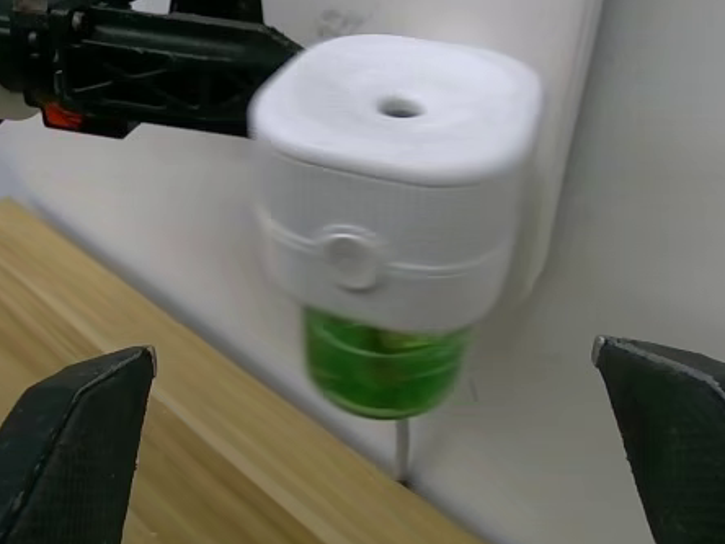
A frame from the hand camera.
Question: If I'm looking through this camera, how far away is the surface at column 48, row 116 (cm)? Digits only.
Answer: 17.8

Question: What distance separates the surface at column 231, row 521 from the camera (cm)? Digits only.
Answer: 33.6

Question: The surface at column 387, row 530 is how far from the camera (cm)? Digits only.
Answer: 33.4

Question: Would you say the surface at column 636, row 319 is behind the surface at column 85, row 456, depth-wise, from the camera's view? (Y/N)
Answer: Y

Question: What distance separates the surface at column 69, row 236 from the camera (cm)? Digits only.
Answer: 54.9

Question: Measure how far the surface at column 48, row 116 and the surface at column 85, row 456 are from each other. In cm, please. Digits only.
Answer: 13.9

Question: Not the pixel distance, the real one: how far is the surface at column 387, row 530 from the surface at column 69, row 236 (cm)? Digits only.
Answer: 38.7

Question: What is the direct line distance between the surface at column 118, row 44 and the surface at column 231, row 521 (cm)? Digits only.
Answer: 26.3

